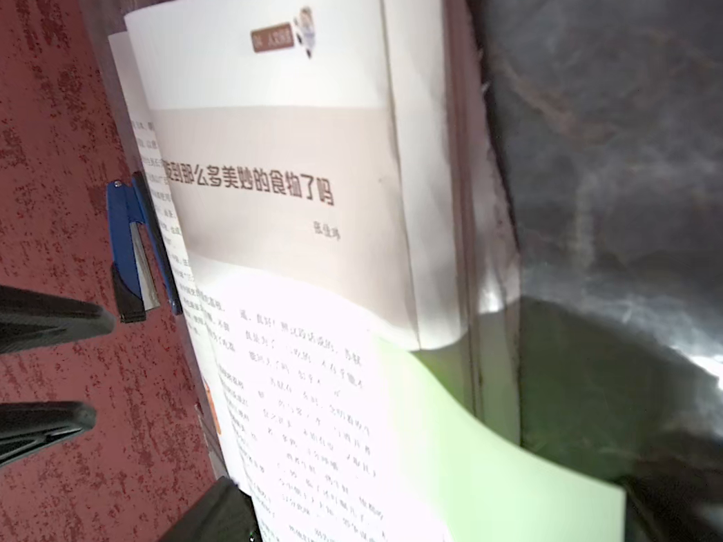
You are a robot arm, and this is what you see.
<question>does the camera sit more than 40 cm from the spot at pixel x=192, y=206
1. No 2. Yes</question>
<answer>1</answer>
<question>Need to know if the spot at pixel x=648, y=393 is further from the camera than the spot at pixel x=63, y=101.
1. No 2. Yes</question>
<answer>1</answer>
<question>Tell me how far into the scene the spot at pixel x=58, y=268 sits, measured from the camera.
1. 261.0 cm 2. 130.8 cm 3. 65.6 cm</question>
<answer>3</answer>
<question>How far does the spot at pixel x=639, y=90 lie from the point of view of this shot?
1. 3.2 cm 2. 7.0 cm</question>
<answer>2</answer>
<question>farther from camera: the spot at pixel x=12, y=205 or the spot at pixel x=710, y=424?
1. the spot at pixel x=12, y=205 2. the spot at pixel x=710, y=424</question>
<answer>1</answer>
